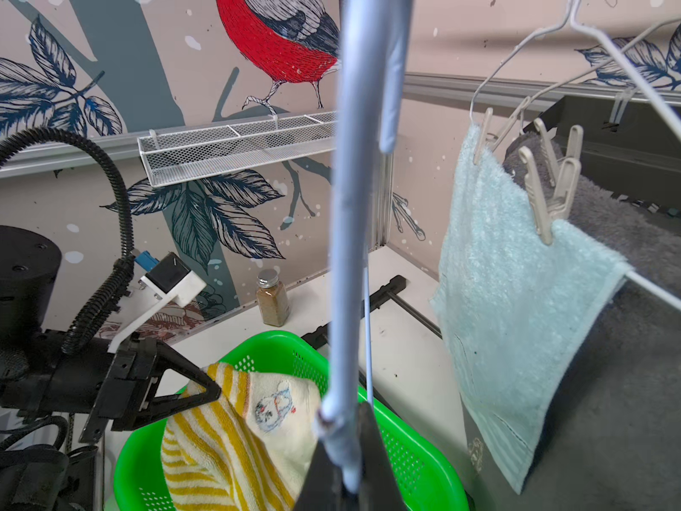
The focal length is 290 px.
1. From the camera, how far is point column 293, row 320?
65.1 cm.
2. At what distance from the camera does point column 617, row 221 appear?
19.9 cm.
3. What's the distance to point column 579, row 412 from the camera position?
21.8 cm.
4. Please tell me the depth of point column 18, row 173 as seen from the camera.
41.5 cm.
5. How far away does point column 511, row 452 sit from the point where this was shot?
29.0 cm.
